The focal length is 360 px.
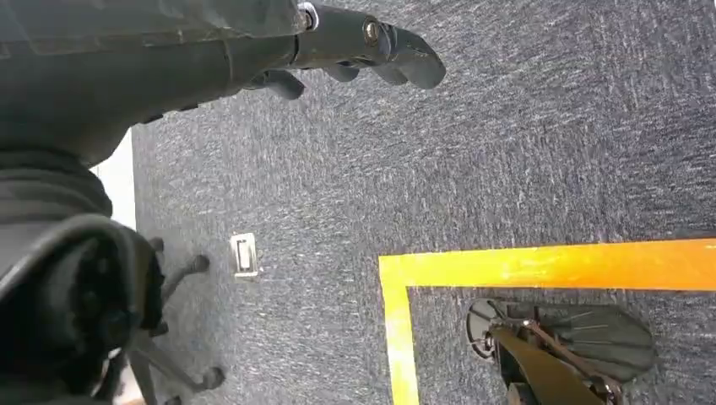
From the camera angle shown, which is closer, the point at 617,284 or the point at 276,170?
the point at 617,284

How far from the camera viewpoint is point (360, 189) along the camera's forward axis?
0.645 meters

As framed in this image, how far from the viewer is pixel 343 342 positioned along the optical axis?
68.0 cm

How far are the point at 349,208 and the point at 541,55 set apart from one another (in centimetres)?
38.1

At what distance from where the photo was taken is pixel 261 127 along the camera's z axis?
803mm

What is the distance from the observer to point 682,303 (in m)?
0.389

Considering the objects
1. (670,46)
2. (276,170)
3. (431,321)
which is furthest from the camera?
(276,170)

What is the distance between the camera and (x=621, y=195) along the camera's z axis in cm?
41.6

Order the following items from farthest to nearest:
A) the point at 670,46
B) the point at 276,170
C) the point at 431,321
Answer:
the point at 276,170 > the point at 431,321 > the point at 670,46

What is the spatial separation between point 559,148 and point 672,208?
134 millimetres

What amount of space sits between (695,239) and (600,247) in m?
0.086

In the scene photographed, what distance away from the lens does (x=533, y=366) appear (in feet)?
1.074

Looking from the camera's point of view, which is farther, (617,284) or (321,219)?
(321,219)

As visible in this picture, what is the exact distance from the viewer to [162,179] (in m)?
1.081

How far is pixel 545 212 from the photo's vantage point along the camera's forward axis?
1.528 ft

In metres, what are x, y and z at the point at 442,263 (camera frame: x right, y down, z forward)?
(0.119, 0.091, 0.556)

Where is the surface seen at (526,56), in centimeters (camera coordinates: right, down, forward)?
(21.0, -19.1, 46.5)

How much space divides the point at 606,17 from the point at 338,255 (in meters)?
0.526

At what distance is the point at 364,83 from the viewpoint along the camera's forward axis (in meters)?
0.628

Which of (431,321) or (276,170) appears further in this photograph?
(276,170)

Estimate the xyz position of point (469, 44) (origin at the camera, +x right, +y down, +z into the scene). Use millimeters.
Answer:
(149, -226, 507)

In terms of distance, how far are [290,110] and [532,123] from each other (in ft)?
1.543

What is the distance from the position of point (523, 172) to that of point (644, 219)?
14.3cm
